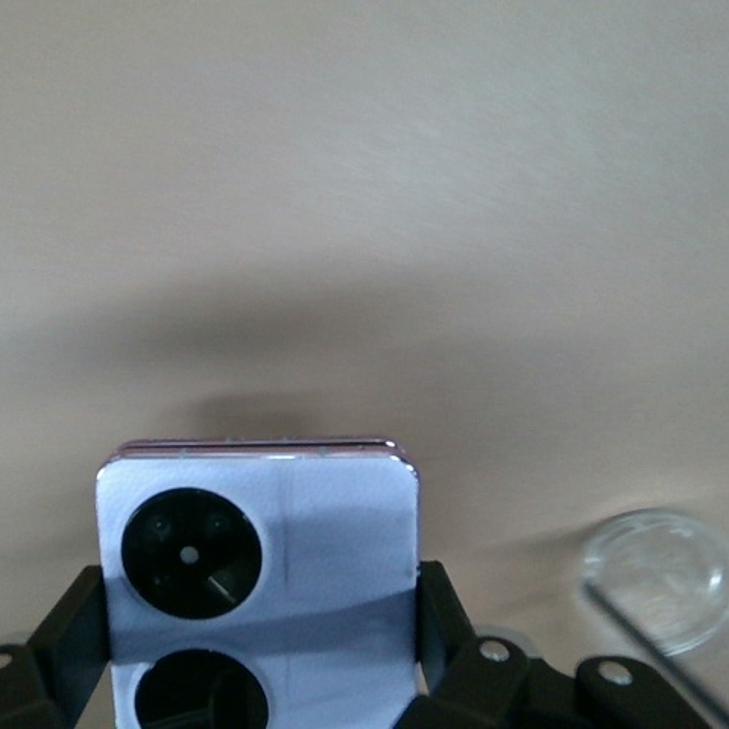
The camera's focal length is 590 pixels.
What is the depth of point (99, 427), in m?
0.236
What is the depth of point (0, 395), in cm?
23.6
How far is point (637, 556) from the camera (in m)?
0.229
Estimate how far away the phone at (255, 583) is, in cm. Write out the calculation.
Physical size ~ 6.9 cm
Edge pixels: (105, 583), (415, 583)
Apparent size = 415 - 105 = 310 px
Distance = focal length * physical size / apparent size = 590 * 6.9 / 310 = 13.1 cm
